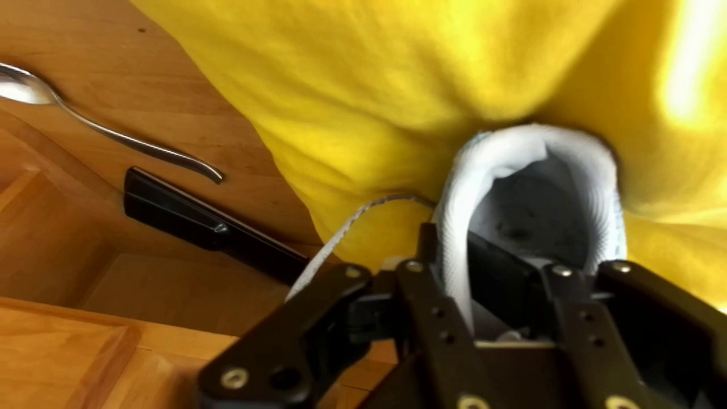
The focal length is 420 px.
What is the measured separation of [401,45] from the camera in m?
0.12

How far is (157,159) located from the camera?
0.38 m

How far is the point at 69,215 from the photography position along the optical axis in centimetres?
43.5

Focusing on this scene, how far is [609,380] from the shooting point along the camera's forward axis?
0.243 ft

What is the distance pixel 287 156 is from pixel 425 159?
0.229 feet

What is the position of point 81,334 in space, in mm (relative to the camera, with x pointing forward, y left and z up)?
(262, 179, -81)

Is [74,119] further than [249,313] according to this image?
No

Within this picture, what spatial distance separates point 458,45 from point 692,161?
7.3 centimetres

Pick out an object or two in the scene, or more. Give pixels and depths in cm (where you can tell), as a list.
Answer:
- loose lace (347,228)
- spoon (142,145): 36.1 cm

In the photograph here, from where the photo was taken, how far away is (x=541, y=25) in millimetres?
107

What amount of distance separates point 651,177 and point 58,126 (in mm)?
432

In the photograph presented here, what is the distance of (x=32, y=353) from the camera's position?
25.6 cm

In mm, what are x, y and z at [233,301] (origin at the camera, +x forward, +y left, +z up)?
(467, 149, -107)

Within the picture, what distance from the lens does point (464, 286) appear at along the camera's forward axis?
0.427 feet

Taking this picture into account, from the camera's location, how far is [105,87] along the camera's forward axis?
327 mm

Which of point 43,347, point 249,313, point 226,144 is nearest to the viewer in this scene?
point 43,347

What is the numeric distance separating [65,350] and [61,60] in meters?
0.21

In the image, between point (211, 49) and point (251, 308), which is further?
point (251, 308)
